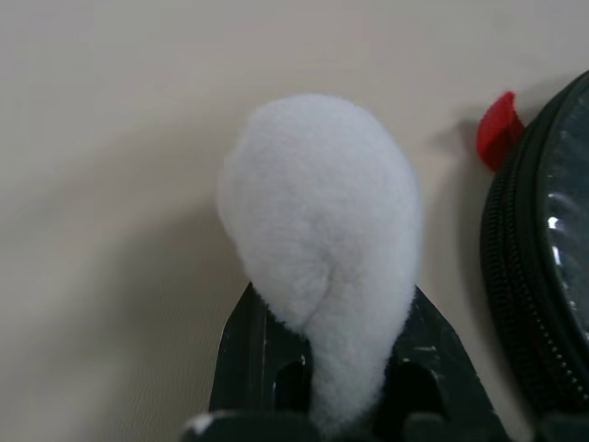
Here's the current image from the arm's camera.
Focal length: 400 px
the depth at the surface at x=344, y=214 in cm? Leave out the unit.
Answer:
6.0
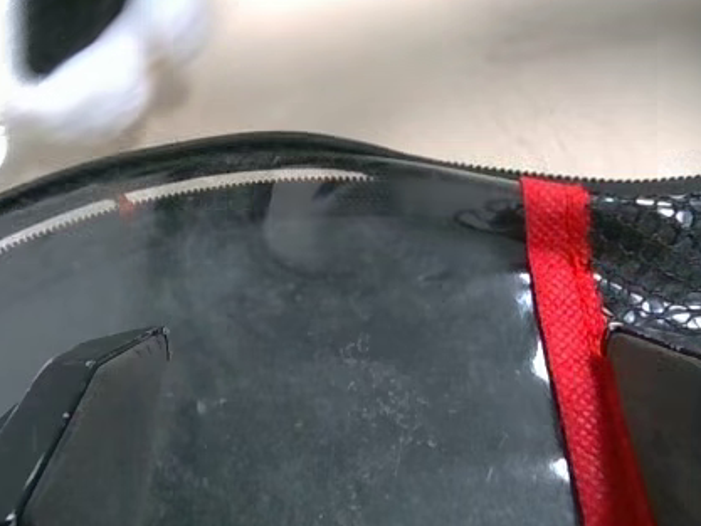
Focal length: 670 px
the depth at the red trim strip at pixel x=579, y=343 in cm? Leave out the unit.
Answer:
11.0
